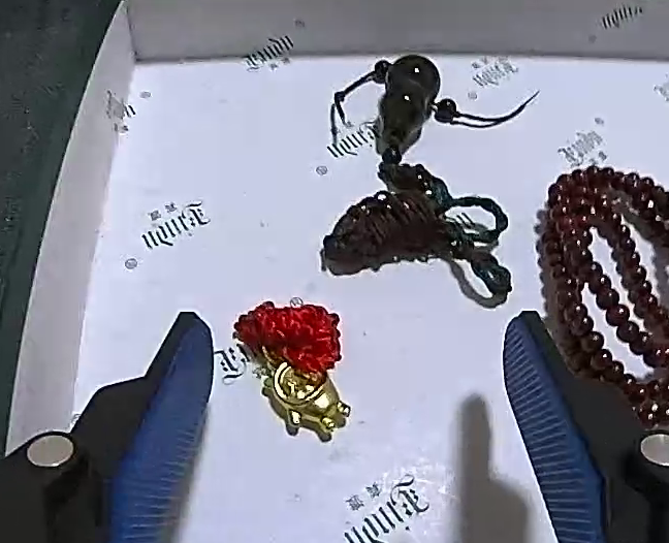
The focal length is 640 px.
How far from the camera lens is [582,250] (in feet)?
0.50

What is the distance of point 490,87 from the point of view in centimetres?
19.7

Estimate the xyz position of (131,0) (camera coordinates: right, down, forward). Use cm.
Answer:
(-6.6, -8.4, 18.1)

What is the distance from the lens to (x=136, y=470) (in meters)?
0.08

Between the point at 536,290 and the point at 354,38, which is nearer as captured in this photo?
the point at 536,290

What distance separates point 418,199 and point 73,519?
11.4 cm

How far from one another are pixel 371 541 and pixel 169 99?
141 millimetres

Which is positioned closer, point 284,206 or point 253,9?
point 284,206

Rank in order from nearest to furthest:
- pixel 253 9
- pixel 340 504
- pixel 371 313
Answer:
pixel 340 504 → pixel 371 313 → pixel 253 9

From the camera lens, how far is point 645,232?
166mm

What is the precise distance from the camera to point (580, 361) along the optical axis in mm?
140

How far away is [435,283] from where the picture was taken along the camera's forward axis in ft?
0.51

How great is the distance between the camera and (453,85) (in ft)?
0.65

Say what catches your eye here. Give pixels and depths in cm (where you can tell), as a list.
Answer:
- dark red bead string (629, 288)
- white-lined box (174, 30): 19.2 cm
- dark gourd pendant (407, 113): 17.7 cm

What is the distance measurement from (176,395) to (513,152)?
125mm

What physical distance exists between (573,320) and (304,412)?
0.06 metres

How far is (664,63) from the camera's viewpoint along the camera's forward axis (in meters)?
0.21

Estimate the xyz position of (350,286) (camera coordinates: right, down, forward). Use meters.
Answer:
(0.004, 0.004, 0.155)
